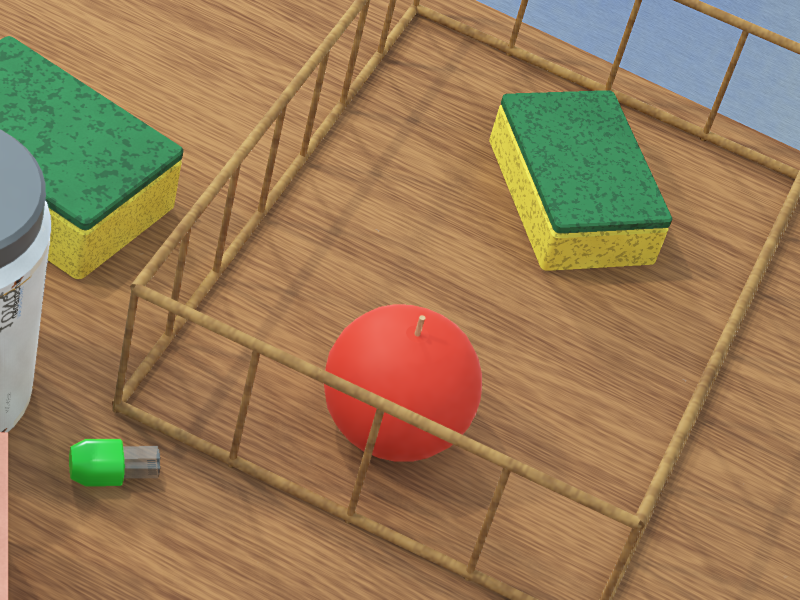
- Tell me the distance between the camera and the sponge at pixel 579,180.
- 1.049 m
- Tell me the distance between the camera and the plug at pixel 111,462.
- 0.903 m
- Tell me the distance between the camera and the surface at 112,18.
- 1.112 m
